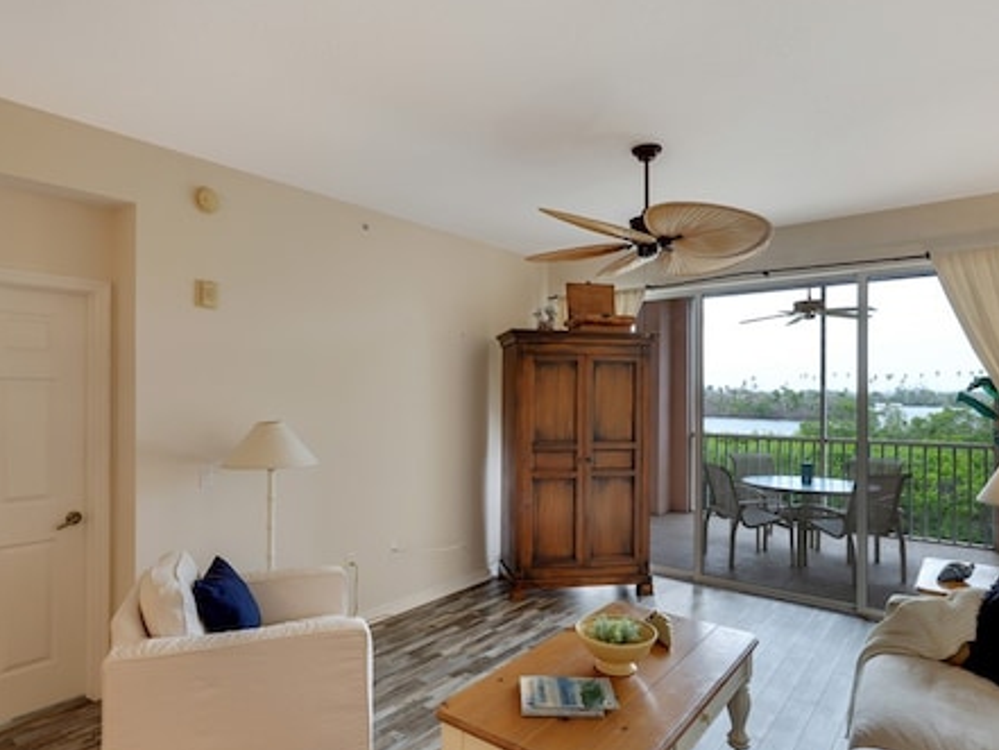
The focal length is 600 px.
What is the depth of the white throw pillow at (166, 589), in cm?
211.3
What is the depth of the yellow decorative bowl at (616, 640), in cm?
206.1
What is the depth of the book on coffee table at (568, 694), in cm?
188.3
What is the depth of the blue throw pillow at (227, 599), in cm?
224.8
